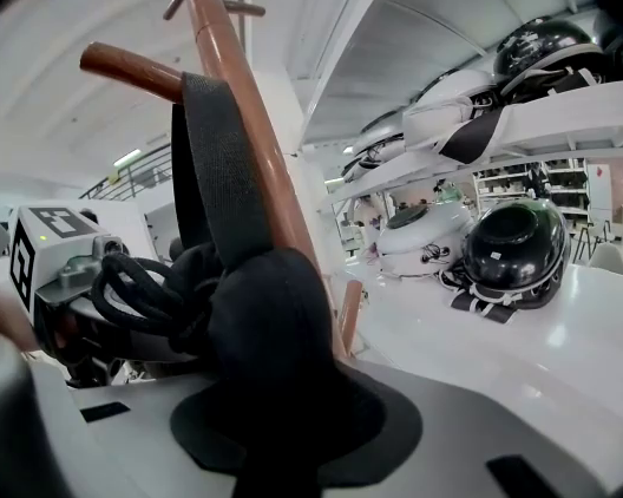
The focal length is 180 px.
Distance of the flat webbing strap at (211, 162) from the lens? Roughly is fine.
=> Looks like 9 centimetres.
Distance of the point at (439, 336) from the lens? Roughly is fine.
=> Looks like 40 centimetres.
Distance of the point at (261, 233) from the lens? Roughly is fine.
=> Looks like 9 centimetres.
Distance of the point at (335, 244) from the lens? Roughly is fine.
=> Looks like 153 centimetres.
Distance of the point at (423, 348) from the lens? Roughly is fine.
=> Looks like 39 centimetres.
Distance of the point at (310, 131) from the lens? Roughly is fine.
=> Looks like 104 centimetres.
